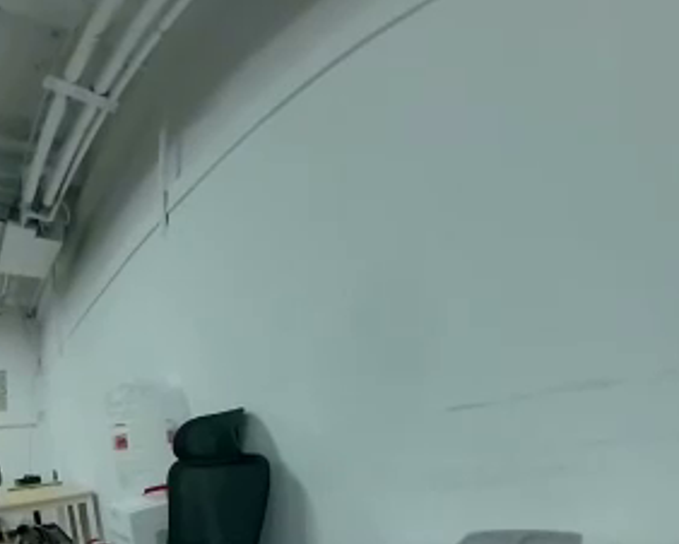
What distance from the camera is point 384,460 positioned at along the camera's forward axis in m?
0.75

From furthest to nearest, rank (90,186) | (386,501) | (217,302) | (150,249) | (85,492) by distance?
(90,186) > (85,492) > (150,249) > (217,302) > (386,501)

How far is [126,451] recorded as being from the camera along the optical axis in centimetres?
115.3

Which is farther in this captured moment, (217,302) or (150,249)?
(150,249)

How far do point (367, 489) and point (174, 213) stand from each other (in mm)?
1510

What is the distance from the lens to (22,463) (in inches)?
135.95

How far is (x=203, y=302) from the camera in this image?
4.528 ft

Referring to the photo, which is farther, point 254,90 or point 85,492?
point 85,492

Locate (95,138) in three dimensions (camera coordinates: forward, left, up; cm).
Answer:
(274.9, 195.7, 118.4)

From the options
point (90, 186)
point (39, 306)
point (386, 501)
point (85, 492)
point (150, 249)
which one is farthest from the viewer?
point (39, 306)

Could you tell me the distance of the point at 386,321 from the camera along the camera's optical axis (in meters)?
0.84

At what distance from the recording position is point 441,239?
0.80m

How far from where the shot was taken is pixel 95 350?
229.3 centimetres

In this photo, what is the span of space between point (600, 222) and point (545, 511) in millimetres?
545

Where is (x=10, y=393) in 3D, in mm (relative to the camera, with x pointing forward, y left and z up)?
(3741, 4426, -1311)

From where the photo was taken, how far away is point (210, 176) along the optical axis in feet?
5.06

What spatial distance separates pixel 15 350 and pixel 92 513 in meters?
3.38

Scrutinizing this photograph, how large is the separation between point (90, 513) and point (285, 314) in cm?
249.6

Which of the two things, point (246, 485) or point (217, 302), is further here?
point (217, 302)

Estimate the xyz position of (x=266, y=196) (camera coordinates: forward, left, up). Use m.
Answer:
(1.246, 0.243, 0.258)

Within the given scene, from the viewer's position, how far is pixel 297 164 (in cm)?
117.8

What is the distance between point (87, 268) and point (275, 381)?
251.2cm

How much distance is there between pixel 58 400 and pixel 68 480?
0.82 m
